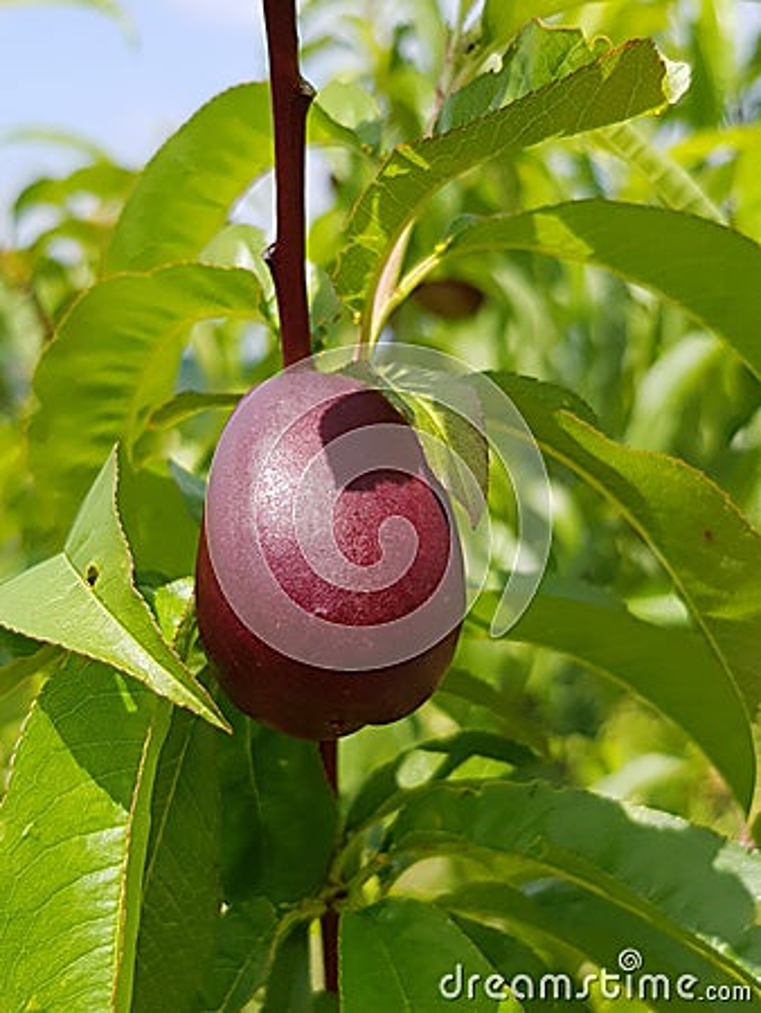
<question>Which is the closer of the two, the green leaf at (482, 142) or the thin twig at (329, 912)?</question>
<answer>green leaf</answer>
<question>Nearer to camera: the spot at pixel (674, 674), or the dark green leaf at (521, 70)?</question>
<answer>dark green leaf at (521, 70)</answer>
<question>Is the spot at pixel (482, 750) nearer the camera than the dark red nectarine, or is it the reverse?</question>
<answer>dark red nectarine</answer>
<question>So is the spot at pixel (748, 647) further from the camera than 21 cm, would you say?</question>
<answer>yep</answer>
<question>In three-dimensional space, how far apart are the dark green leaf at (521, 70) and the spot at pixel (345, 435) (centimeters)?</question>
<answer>6.4</answer>
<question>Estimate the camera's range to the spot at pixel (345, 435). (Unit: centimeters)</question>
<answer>36.5</answer>
